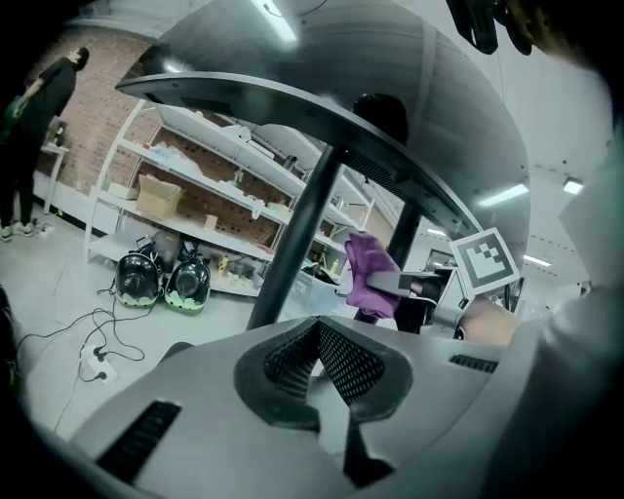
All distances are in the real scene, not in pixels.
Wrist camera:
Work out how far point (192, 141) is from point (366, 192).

~122.3 in

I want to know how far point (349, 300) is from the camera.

~8.6 in

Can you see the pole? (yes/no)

Yes

